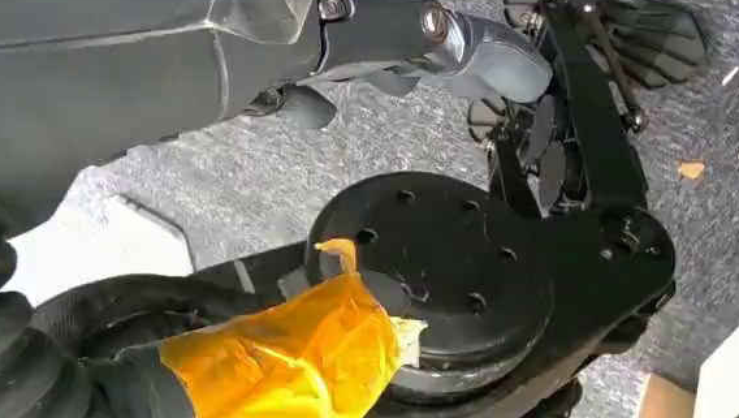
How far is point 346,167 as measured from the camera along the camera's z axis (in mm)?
1238

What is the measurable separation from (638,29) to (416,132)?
45.7 centimetres

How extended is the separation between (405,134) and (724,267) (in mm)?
613

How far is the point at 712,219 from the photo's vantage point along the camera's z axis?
839 millimetres

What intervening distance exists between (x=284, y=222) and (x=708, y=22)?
1058 millimetres

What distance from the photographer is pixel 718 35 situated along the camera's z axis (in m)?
0.683

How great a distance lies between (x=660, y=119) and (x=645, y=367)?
1.870 ft

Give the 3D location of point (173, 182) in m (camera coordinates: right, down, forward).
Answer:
(-0.553, -0.072, 1.629)

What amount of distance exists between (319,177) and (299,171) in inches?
2.08

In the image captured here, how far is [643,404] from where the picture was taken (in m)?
1.084

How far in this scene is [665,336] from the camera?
1022 millimetres

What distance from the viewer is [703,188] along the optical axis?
816 millimetres

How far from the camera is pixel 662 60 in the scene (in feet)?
2.378

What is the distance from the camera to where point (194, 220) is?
1703 mm

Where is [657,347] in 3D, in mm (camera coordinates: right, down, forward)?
(568, 272, 1046)

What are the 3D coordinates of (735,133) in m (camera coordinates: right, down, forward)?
(0.511, -0.106, 0.744)

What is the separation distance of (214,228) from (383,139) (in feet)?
2.454

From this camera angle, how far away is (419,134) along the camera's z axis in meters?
1.081
